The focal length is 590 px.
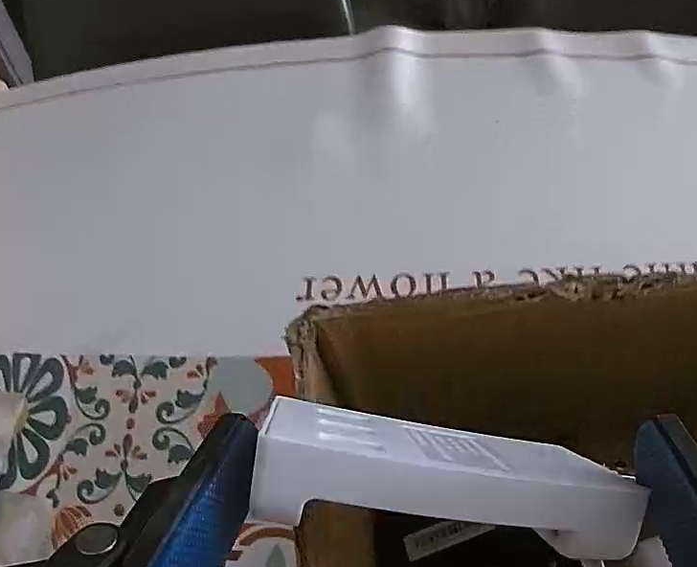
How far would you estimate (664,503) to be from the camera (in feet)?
0.300

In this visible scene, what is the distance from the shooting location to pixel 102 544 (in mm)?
78

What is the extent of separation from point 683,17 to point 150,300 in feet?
2.045

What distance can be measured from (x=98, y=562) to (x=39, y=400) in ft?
1.013

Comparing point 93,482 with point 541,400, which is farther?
point 93,482

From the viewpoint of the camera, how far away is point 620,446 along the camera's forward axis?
262 millimetres

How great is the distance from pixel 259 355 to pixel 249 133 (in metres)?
0.184

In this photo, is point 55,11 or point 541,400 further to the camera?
point 55,11

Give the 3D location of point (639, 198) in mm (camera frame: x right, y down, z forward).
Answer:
(191, -56, 353)

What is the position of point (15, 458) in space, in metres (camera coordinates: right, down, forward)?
(-0.212, 0.107, 0.316)

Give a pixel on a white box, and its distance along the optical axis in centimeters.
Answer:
[445,473], 10.3 centimeters

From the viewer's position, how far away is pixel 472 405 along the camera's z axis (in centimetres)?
21.6

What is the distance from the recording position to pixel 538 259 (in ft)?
1.116

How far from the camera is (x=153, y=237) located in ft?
1.282

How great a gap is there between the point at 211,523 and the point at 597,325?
127mm

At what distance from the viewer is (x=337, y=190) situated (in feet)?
1.278

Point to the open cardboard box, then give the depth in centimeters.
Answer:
[550, 328], 16.7 centimeters

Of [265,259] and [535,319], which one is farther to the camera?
[265,259]

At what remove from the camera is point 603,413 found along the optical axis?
9.14 inches
